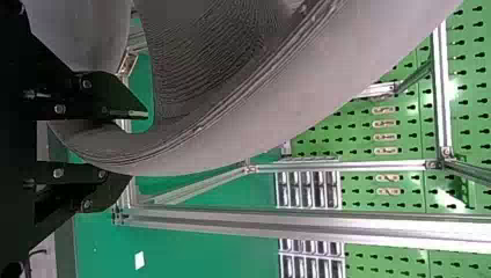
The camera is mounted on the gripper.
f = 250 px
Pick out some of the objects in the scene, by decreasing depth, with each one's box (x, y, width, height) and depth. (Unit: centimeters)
1. green perforated metal pegboard: [345, 244, 85, 34], 94.7 cm
2. green perforated metal pegboard: [292, 51, 130, 110], 93.1 cm
3. green perforated metal pegboard: [342, 171, 84, 42], 87.9 cm
4. green perforated metal pegboard: [416, 38, 21, 121], 83.8 cm
5. green perforated metal pegboard: [425, 171, 66, 43], 83.1 cm
6. green perforated metal pegboard: [447, 0, 44, 167], 77.8 cm

